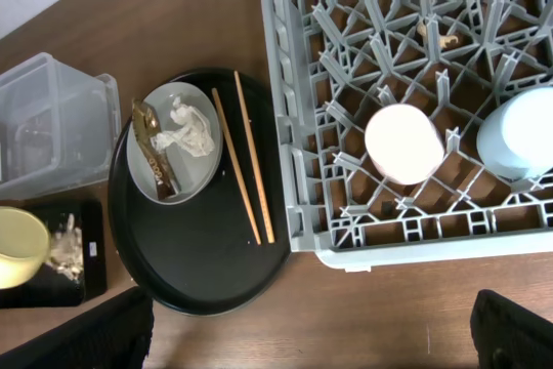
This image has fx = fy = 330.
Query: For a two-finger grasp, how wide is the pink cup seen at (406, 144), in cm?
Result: 6.1
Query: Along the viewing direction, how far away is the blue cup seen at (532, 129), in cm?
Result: 25.1
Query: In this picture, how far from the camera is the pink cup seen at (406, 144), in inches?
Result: 11.3
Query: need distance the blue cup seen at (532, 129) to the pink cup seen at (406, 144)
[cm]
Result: 9.4
